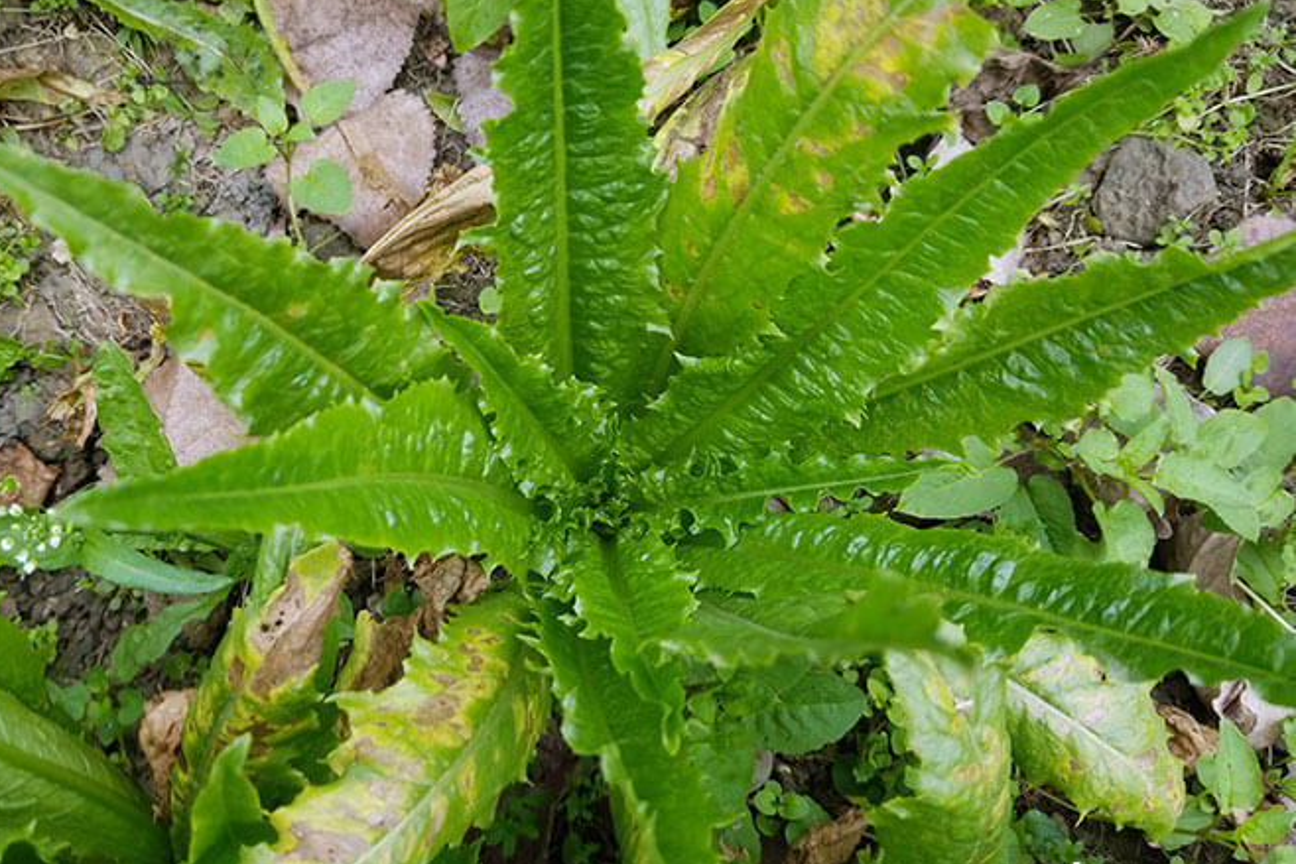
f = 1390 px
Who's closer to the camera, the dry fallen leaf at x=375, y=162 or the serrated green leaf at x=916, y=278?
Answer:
The serrated green leaf.
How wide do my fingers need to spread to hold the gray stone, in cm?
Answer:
3.9 cm.
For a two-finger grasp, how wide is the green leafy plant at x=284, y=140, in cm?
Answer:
4.9 cm.
